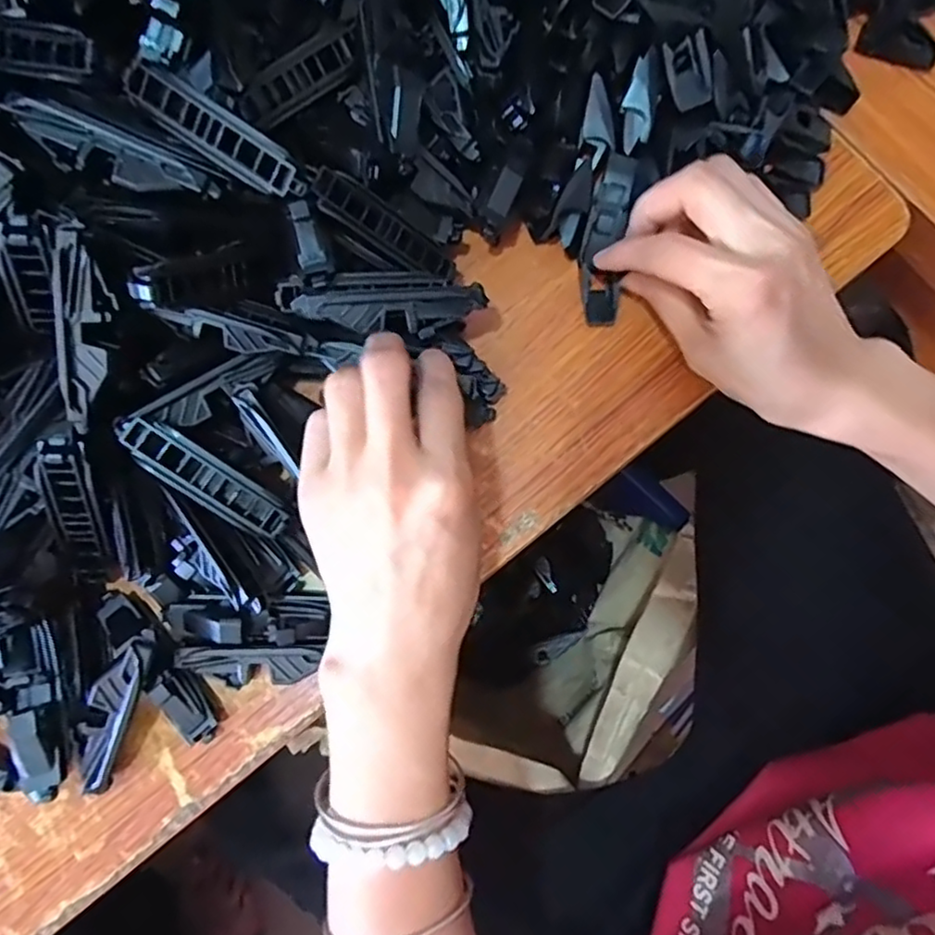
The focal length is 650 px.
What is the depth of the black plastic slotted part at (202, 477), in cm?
28.1
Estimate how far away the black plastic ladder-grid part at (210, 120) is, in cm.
26.3
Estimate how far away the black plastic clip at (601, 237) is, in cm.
32.3
